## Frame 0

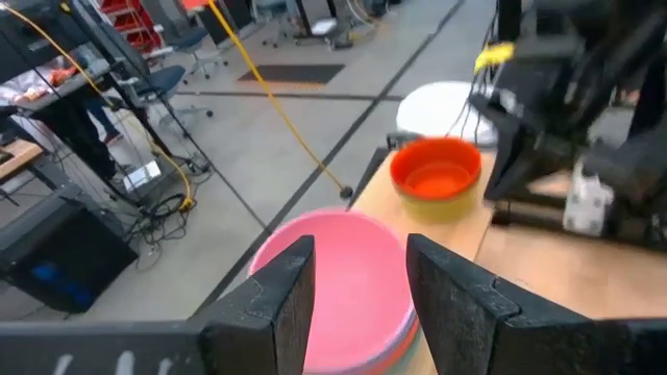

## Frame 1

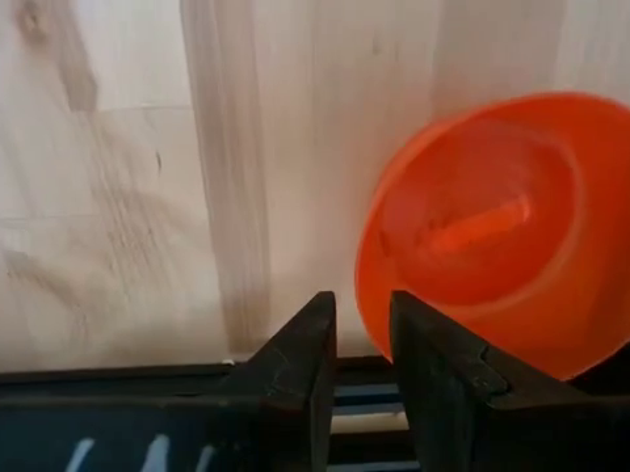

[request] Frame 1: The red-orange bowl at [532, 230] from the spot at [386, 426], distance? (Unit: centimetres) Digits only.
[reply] 13
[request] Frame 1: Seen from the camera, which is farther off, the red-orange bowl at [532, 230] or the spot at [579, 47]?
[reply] red-orange bowl at [532, 230]
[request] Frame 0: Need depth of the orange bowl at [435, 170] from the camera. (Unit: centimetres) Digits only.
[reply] 49
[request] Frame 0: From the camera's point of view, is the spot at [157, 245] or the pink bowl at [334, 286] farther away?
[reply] spot at [157, 245]
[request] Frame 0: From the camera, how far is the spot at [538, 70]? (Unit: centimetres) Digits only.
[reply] 27
